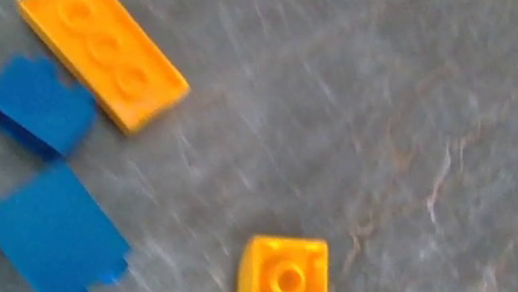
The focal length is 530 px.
To grasp the blue brick near [50, 228], what opening width is needed? Answer in a sentence.
Width-wise, the blue brick near [50, 228] comes in at 3 cm.

Can you estimate how far the blue brick near [50, 228] is from the orange lego near [73, 12]? Answer in a sentence.
The orange lego near [73, 12] and the blue brick near [50, 228] sit about 9 cm from each other.

Depth reading at the orange lego near [73, 12]? Answer in a sentence.
From the lens, the orange lego near [73, 12] is about 21 cm away.

Guess how far the blue brick near [50, 228] is from the lens. Answer in a sentence.
The blue brick near [50, 228] appears at a camera distance of 17 cm.

